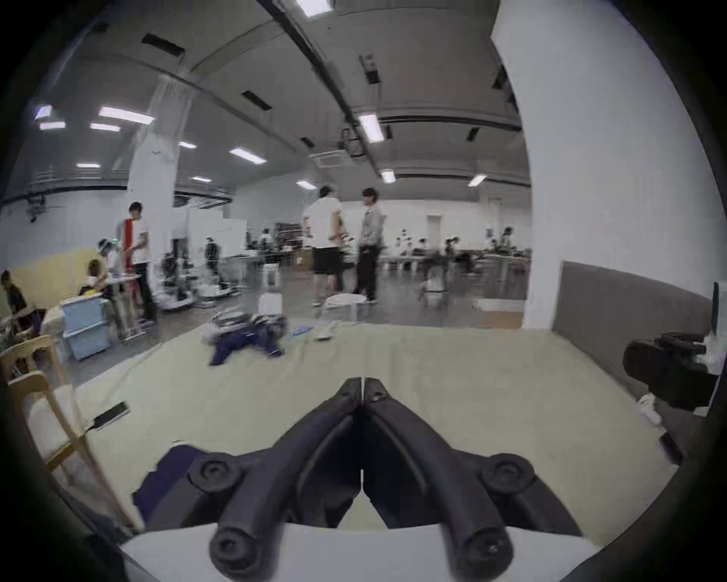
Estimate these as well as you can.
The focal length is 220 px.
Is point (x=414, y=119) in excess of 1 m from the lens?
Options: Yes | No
Yes
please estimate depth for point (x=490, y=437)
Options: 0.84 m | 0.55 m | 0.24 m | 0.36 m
0.36 m
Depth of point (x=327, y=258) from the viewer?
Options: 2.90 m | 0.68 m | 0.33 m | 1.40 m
2.90 m
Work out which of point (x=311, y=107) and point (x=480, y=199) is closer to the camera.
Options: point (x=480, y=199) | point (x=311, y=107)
point (x=311, y=107)
